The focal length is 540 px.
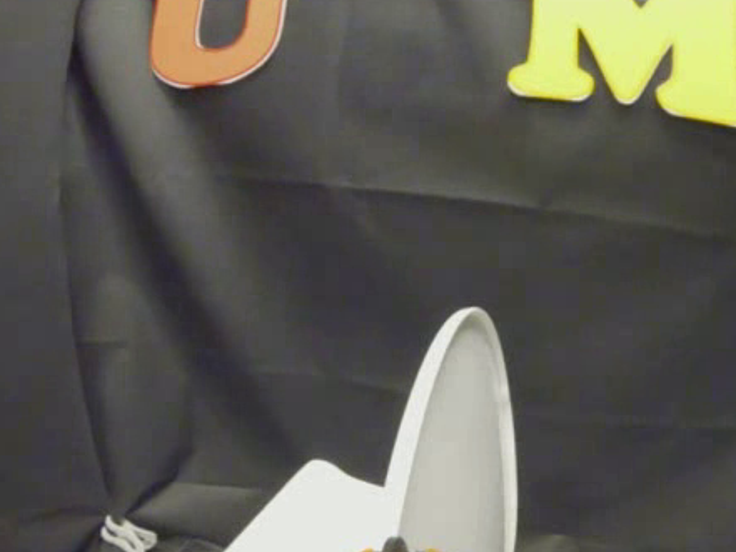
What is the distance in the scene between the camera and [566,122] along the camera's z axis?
30.40 inches

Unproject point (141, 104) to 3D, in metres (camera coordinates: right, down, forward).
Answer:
(-0.467, -0.418, 0.986)

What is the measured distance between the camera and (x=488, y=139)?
0.822 metres

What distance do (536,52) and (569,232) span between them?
34.0 cm

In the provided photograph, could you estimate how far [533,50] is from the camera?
750 mm

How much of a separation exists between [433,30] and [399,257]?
45.5cm

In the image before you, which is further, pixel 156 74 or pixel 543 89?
pixel 156 74

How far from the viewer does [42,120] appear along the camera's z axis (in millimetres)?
926

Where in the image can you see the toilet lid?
[459,452]

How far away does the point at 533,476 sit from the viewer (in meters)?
0.948

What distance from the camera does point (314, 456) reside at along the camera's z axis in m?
1.085

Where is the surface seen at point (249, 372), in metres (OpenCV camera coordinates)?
(-0.247, 0.224, 1.079)

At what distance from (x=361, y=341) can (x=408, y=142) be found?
16.48 inches

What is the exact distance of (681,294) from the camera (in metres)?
0.777

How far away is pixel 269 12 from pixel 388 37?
24.0 centimetres

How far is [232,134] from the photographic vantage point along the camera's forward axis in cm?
96.9

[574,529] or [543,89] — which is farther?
[574,529]
